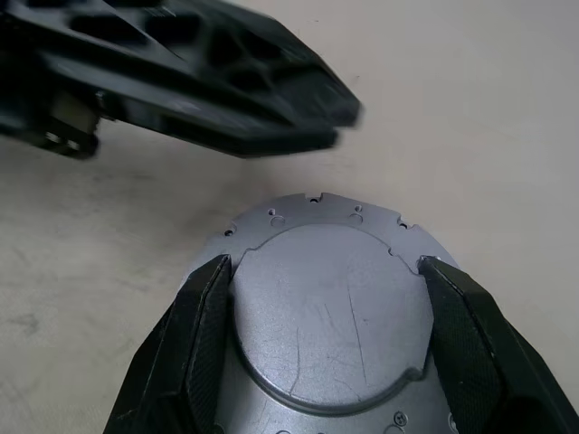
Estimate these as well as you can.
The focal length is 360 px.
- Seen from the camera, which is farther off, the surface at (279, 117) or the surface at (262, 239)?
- The more distant is the surface at (262, 239).
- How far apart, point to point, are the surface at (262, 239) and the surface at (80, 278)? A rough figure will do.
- 7cm
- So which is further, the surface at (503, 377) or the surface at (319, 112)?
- Looks like the surface at (319, 112).
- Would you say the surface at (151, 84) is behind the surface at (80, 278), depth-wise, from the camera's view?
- no
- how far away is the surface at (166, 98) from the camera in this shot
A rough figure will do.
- It's roughly 7cm from the lens.
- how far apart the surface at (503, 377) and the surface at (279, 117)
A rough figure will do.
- ~7cm
